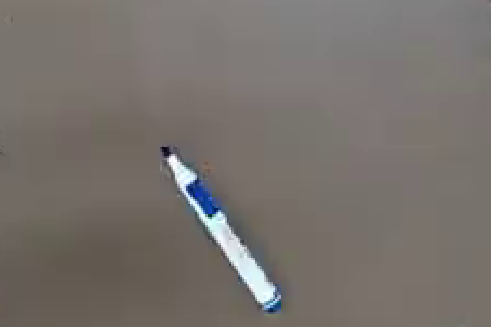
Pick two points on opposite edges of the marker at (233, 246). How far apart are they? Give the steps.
Real size: about 13.9 cm
Endpoints: (165, 147), (278, 311)
Apparent size = sqrt((278 - 165)^2 + (311 - 147)^2) = 199 px
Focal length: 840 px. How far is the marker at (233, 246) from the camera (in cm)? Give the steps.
Depth = focal length * real size / apparent size = 840 * 13.9 / 199 = 58.7 cm
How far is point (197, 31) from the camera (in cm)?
59.0
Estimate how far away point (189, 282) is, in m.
0.59
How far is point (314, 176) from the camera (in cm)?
59.3
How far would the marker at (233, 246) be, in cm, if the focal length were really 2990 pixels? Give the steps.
Depth = focal length * real size / apparent size = 2990 * 13.9 / 199 = 208.8 cm
